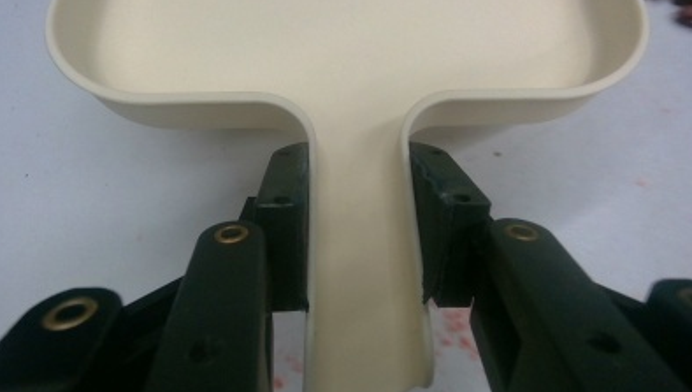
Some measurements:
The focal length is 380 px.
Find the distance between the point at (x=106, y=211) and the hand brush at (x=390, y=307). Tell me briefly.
I can't find the hand brush in this picture.
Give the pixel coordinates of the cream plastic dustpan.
(x=352, y=166)
